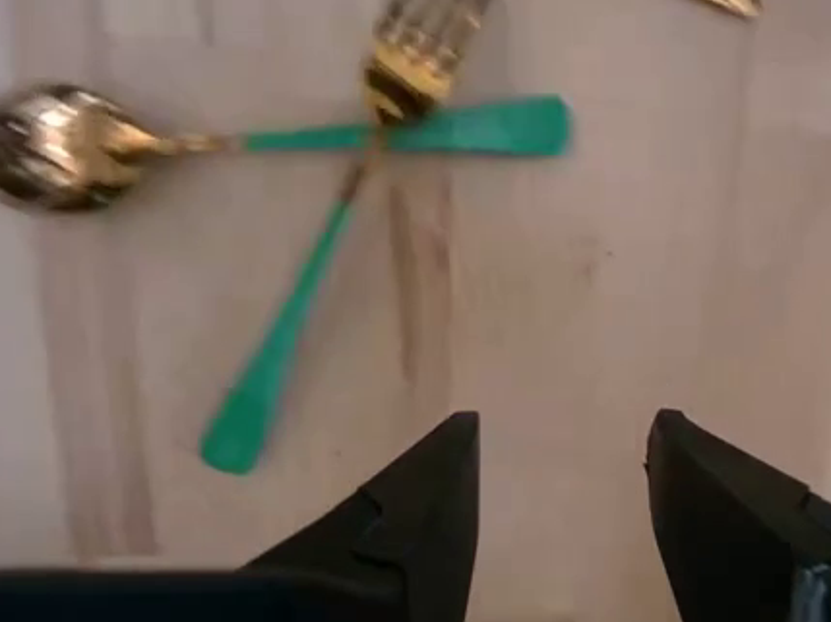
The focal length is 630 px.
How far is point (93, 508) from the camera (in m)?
0.202
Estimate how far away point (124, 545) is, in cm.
20.6
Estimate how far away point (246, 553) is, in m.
0.212
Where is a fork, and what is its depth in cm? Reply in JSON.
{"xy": [427, 26], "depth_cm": 18.2}
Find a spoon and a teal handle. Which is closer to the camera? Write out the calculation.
Spoon: at (61, 150), depth ≈ 17.0 cm
Teal handle: at (243, 427), depth ≈ 20.1 cm
Comparison: 17.0 < 20.1
Closer to the camera: spoon
